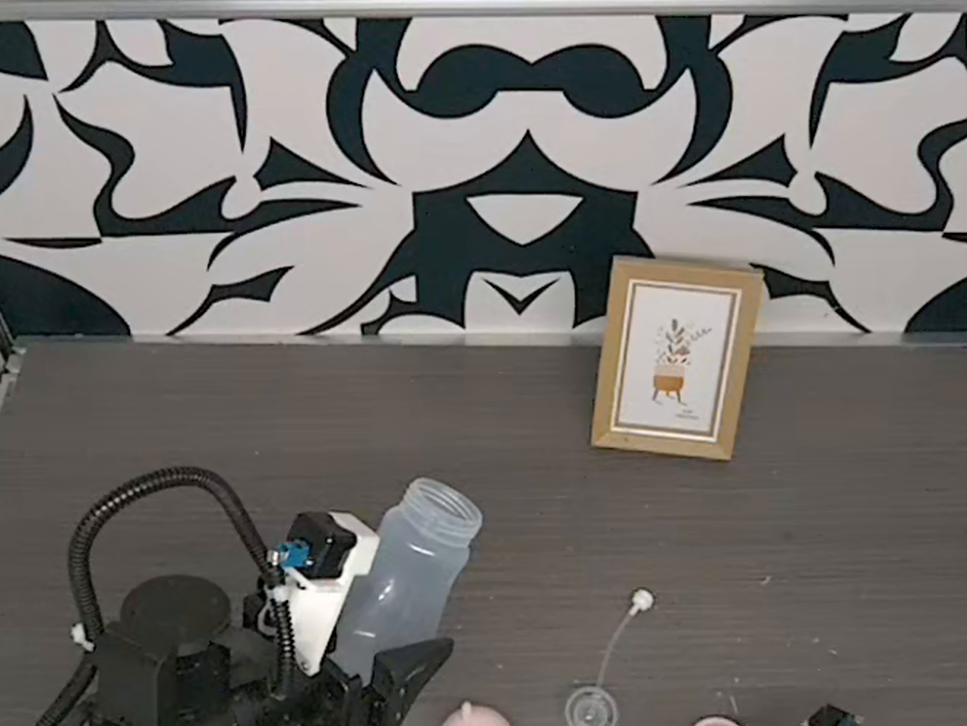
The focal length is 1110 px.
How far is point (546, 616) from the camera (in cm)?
101.4
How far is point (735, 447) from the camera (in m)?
1.11
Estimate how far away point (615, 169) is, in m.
1.11
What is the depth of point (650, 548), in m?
1.08
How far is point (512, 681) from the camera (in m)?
0.96
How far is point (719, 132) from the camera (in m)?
1.07
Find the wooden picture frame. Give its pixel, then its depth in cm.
(679, 337), 109.1 cm
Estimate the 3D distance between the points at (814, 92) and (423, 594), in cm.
65.8
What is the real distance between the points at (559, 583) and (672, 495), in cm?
15.7
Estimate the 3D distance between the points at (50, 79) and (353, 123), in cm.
28.0
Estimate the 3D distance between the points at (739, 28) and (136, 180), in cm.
59.6
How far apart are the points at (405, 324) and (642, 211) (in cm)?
29.1
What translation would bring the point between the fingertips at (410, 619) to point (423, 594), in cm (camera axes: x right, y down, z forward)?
1.1, -2.3, -4.8
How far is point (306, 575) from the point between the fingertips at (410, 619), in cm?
13.7
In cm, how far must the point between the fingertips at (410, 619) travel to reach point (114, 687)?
23.2
